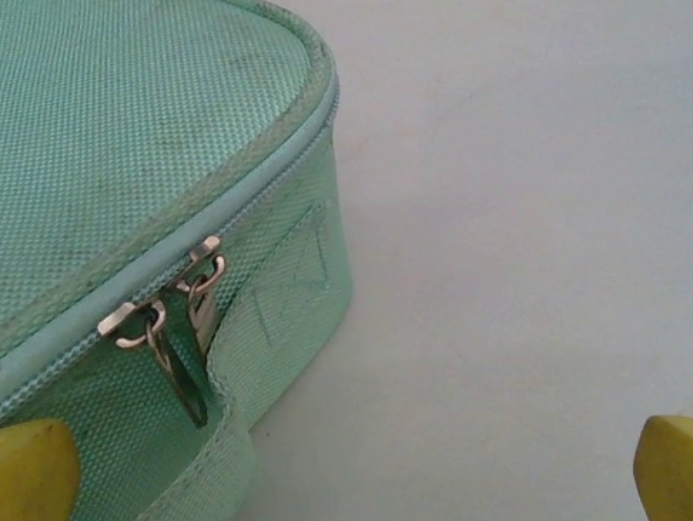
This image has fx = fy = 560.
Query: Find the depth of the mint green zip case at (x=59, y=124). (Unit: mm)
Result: 126 millimetres
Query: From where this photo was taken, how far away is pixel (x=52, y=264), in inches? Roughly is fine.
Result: 4 inches
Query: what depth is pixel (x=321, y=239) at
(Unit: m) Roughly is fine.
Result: 0.16 metres
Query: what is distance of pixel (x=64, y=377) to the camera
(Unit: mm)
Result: 97 millimetres
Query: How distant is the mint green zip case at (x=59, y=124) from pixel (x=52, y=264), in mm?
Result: 43 millimetres
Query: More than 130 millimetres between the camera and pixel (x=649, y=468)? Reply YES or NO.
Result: NO
